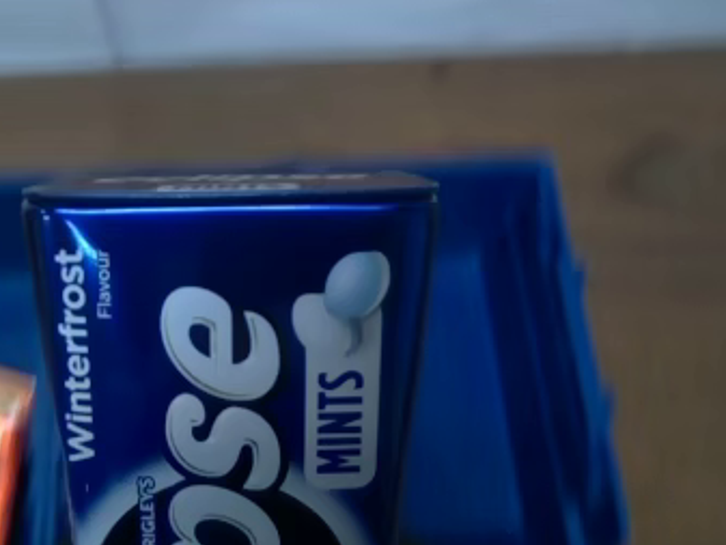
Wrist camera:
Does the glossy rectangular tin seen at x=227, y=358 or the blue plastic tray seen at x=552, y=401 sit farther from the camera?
The blue plastic tray.
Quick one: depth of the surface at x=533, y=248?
30.6 cm.
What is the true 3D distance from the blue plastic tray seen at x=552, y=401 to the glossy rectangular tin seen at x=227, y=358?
24.8 cm.
